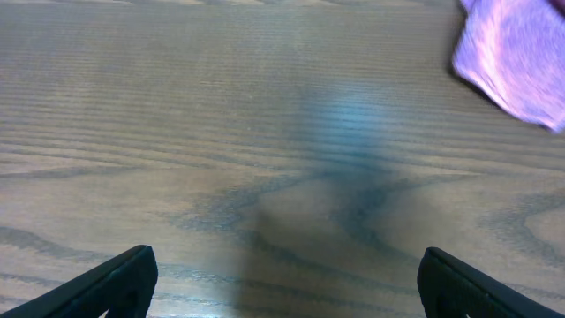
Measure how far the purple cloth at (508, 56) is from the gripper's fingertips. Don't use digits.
Eleven inches
